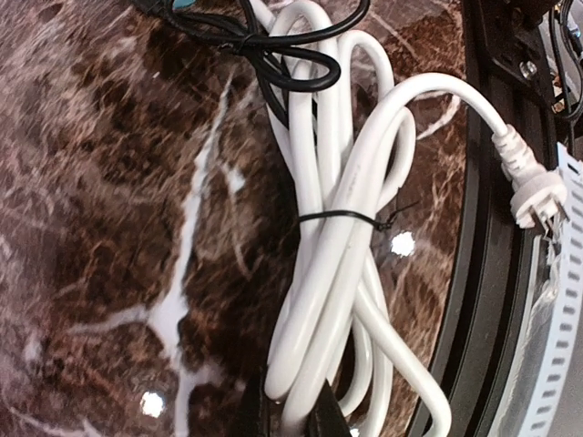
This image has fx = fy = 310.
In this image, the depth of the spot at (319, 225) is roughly 0.085m.
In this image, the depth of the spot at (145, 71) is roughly 0.119m.
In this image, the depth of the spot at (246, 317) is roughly 0.111m.
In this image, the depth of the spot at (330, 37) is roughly 0.091m.
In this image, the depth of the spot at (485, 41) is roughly 0.144m.
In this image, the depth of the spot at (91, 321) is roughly 0.101m.
